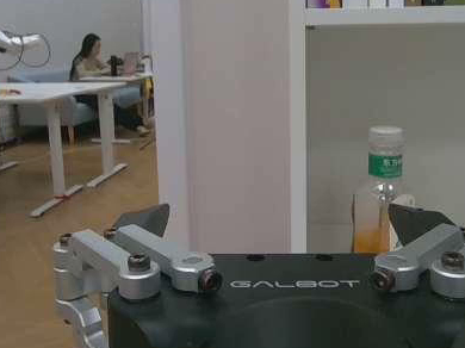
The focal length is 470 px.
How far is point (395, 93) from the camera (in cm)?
75.5
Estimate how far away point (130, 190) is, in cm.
345.5
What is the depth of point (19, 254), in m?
2.408
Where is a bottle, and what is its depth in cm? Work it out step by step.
Position in the image: (371, 236)
Endpoints: (362, 187), (399, 194)
Apparent size = sqrt((399 - 362)^2 + (194 - 187)^2) = 38 px
Actual size ≈ 4.4 cm
Depth = focal length * actual size / apparent size = 470 * 4.4 / 38 = 54.4 cm
